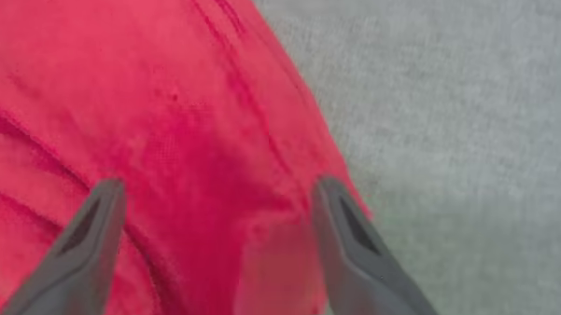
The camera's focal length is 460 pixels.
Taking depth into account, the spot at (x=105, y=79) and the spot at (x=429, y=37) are 12.7 centimetres apart.
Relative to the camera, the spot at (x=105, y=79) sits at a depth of 17.1 centimetres.
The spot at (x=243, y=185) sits 16.3 centimetres from the camera.
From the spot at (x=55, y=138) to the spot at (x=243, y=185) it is 7.3 centimetres.
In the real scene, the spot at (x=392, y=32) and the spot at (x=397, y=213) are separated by 7.0 centimetres, point to point.
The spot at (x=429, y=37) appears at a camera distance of 18.3 centimetres.
